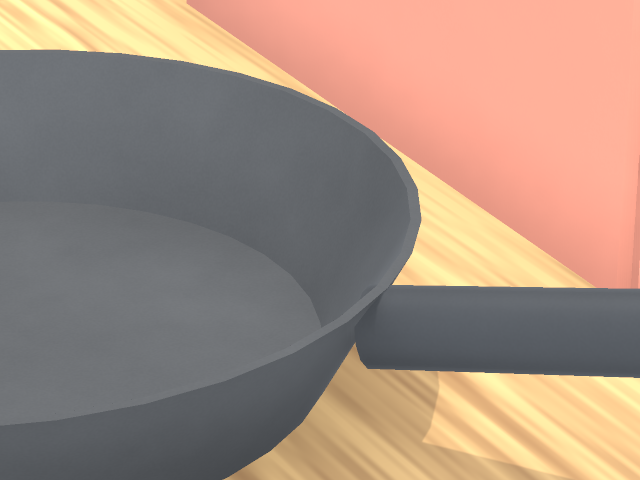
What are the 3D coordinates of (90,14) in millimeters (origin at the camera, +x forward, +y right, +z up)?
(890, -89, 88)

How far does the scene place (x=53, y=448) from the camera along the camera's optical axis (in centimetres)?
52.6

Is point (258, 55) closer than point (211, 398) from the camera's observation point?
No

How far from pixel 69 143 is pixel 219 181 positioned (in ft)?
0.175

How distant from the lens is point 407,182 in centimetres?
63.5

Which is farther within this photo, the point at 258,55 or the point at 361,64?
the point at 258,55

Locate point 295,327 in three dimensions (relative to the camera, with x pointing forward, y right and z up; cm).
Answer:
(64.5, -0.7, -2.5)

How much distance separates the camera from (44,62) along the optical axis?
72.6 centimetres

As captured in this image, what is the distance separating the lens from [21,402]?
607 millimetres

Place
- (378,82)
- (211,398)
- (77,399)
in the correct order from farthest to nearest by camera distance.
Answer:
(378,82) > (77,399) > (211,398)

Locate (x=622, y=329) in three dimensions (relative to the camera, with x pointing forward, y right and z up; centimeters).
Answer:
(54.2, 7.2, -2.1)

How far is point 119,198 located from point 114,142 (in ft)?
0.059

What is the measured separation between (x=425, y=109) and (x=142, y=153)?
0.096m

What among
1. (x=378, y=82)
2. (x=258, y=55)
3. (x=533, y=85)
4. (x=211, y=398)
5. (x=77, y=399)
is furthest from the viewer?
(x=258, y=55)

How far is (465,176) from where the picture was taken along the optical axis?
73.2 cm

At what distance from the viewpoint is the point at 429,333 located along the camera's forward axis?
56.5cm

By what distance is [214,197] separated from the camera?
27.74 inches

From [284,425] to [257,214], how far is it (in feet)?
0.401

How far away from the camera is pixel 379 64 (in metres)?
0.768

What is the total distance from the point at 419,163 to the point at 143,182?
98 millimetres

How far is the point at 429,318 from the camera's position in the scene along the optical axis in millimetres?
565

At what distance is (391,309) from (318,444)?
4.7cm
